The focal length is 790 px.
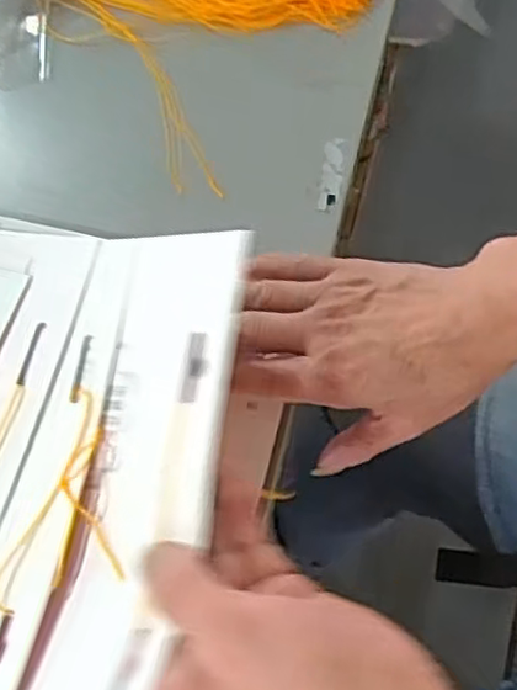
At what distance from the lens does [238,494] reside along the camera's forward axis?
32.3 centimetres

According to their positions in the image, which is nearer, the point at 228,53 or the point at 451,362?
the point at 451,362

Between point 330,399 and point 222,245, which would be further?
point 330,399

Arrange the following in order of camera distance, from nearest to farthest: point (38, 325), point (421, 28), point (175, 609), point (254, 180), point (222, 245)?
point (175, 609), point (222, 245), point (38, 325), point (254, 180), point (421, 28)

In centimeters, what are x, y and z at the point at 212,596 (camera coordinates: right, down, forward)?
(-1.5, 8.7, 27.7)

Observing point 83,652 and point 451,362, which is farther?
point 451,362

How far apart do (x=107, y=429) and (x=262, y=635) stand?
120 mm

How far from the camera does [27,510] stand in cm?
34.2

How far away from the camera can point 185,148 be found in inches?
19.29

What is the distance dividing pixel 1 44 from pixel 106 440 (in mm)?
319

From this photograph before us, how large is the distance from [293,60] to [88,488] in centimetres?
31.1

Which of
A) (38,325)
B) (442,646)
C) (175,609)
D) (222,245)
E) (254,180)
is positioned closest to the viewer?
(175,609)

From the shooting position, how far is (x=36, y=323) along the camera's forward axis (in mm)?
374

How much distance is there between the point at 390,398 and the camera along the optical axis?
373 millimetres

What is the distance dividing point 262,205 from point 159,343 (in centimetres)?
16.7

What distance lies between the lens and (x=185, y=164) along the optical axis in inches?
19.25

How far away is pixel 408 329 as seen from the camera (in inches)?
14.53

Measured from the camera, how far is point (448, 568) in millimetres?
573

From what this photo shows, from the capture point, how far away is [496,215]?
2024mm

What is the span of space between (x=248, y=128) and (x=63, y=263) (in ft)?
0.57

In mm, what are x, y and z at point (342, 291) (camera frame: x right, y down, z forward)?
(42, -26, 387)

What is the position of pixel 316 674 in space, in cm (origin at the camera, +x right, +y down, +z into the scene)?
(1.9, 10.6, 25.5)

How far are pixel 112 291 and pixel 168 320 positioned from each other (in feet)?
0.12
